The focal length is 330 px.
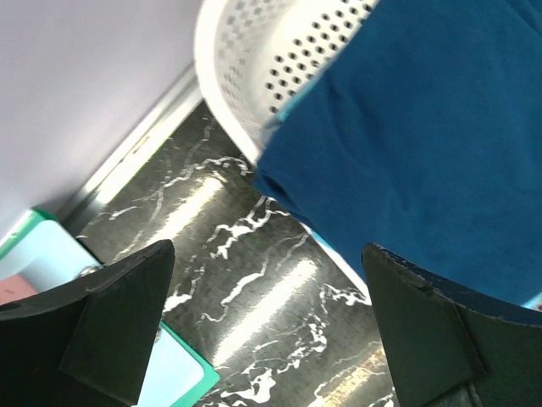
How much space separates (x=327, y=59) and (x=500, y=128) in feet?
0.480

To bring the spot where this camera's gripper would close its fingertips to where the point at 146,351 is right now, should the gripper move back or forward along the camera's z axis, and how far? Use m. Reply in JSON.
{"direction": "back", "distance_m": 0.032}

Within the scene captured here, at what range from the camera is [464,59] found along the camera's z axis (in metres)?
0.221

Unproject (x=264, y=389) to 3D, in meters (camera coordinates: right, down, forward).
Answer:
(-0.008, 0.187, 0.335)

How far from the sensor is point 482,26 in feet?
0.712

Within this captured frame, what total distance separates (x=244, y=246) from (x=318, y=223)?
124 mm

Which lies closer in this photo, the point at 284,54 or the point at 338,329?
the point at 284,54

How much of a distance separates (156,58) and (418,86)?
0.643 feet

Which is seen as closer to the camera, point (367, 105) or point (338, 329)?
point (367, 105)

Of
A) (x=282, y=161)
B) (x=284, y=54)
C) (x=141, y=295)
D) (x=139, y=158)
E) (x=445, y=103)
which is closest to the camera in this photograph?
(x=141, y=295)

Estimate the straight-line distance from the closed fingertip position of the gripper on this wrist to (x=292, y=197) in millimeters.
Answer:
60

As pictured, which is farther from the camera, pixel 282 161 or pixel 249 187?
pixel 249 187

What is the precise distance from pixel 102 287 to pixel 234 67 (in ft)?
0.699

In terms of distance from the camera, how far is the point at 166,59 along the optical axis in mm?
267

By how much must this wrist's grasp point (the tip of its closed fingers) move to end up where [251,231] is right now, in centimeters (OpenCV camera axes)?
(-1.7, 0.5, 16.4)

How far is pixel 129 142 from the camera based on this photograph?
0.995ft

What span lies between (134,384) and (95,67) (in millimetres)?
192

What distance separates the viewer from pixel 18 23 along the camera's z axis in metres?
0.149

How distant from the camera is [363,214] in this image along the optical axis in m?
0.214

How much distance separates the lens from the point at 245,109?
0.271 metres

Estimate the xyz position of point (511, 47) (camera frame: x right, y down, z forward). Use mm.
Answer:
(158, -105, 215)

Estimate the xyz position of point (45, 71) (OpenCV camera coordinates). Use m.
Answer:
(-0.126, -0.075, 0.182)

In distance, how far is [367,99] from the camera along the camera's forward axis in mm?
228

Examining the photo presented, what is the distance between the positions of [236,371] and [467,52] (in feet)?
1.108

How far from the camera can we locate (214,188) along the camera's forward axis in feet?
1.011

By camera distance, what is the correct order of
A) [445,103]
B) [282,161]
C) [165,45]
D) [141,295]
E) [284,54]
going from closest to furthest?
[141,295] → [282,161] → [445,103] → [165,45] → [284,54]

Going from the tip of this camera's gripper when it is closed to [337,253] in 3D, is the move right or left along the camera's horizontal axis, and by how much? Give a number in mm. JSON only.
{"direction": "right", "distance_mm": 46}
